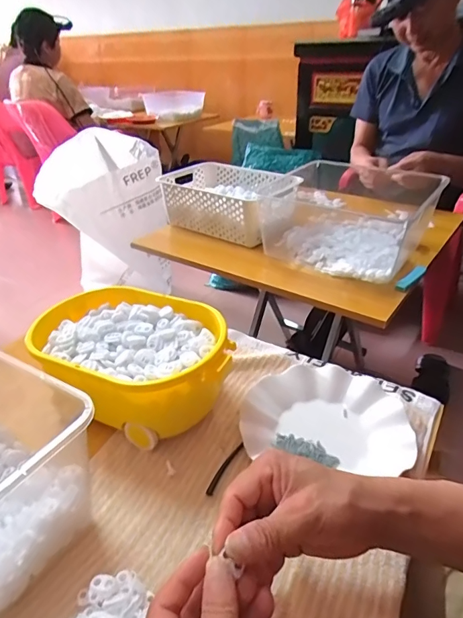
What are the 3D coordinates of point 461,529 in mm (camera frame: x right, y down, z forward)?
(165, 158, 306)

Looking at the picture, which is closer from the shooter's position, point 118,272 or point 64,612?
point 64,612

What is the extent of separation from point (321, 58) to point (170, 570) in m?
1.735

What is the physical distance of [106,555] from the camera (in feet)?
1.251

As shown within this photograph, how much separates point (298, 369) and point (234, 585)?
29.2cm

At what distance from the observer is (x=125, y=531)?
39.9 centimetres

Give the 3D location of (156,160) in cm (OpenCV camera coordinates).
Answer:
(-24.9, -48.9, 140.5)

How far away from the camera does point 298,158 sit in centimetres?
153.1

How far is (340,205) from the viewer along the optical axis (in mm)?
1170

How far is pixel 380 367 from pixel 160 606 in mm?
1172

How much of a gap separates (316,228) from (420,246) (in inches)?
9.02

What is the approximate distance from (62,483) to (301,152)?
1.411 metres

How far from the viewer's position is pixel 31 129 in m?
2.136

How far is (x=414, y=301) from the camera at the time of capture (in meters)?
1.530

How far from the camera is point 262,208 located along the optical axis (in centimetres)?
88.3

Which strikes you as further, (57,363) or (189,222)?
(189,222)

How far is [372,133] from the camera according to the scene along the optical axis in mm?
1417

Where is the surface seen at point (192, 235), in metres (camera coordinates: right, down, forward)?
(-0.092, -0.173, 1.005)

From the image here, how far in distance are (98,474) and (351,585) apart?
0.864 ft

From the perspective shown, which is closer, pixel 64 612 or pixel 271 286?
pixel 64 612

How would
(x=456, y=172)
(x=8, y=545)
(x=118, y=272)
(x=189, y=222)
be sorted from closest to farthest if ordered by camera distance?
(x=8, y=545) → (x=189, y=222) → (x=456, y=172) → (x=118, y=272)

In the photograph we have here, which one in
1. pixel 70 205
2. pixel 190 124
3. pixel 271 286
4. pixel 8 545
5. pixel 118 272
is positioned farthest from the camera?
pixel 190 124

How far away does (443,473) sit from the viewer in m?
1.022
